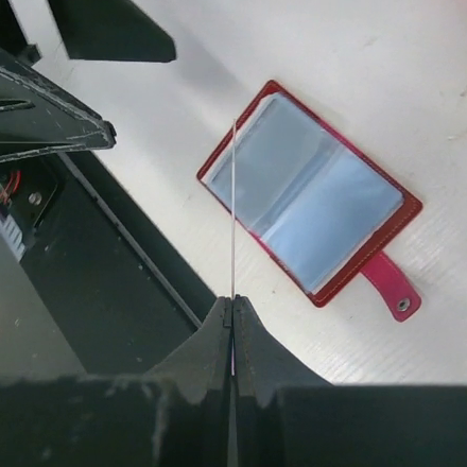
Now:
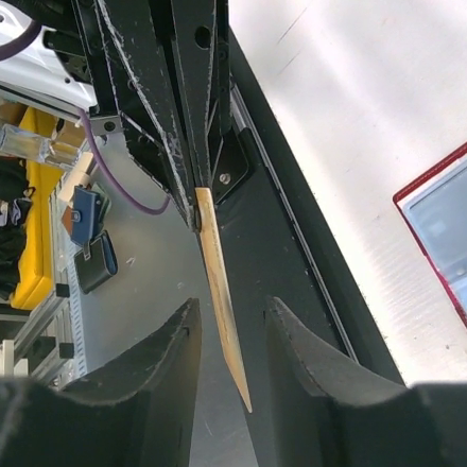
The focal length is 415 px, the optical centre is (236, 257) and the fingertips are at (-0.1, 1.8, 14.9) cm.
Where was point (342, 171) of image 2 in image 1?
[147, 164]
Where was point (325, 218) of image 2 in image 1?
[144, 212]
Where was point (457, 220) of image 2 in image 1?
[252, 181]
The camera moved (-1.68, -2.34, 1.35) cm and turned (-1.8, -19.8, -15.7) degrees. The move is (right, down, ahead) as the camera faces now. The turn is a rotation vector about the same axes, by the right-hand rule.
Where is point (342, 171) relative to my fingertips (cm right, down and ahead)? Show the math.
Match in image 1: (147, 164)
Lens distortion: small
Without the rotation = (147, 164) rotated by (1.8, 19.8, 15.7) degrees = (321, 150)
Disparity in x = 321 − 342 = -21 px
Pixels from centre = 321 − 236 = 85 px
Depth = (focal length × move right − pixels from centre × move ahead) / disparity = (415 × (-1.68) − 85 × 1.35) / (-21) = (-697.2 − 114.75) / (-21) = -811.95 / (-21) = 38.7 cm
Right of the camera = (x − centre x) × depth / focal length = (342 − 236) × 38.7 / 415 = 9.9 cm
Down from the camera = (y − centre y) × depth / focal length = (171 − 257) × 38.7 / 415 = -8.0 cm
Offset = (right, down, depth) − fingertips = (9.9, -8.0, 38.7) − (-0.1, 1.8, 14.9) = (10.0, -9.8, 23.8) cm
Would the fingertips close on that exact spot? no
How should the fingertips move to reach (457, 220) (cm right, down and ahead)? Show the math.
Match in image 1: (252, 181)
Lens distortion: small
Without the rotation = (252, 181) rotated by (1.8, 19.8, 15.7) degrees = (427, 189)
Disparity in y = 189 − 220 = -31 px
Pixels from centre = 189 − 257 = -68 px
Depth = (focal length × move down − pixels from centre × move ahead) / disparity = (415 × (-2.34) − (-68) × 1.35) / (-31) = (-971.1 − (-91.8)) / (-31) = -879.3 / (-31) = 28.4 cm
Right of the camera ≈ 15.3 cm
Down from the camera ≈ -2.5 cm
Offset = (right, down, depth) − fingertips = (15.3, -2.5, 28.4) − (-0.1, 1.8, 14.9) = (15.4, -4.3, 13.5) cm
Would the fingertips close on that exact spot? no
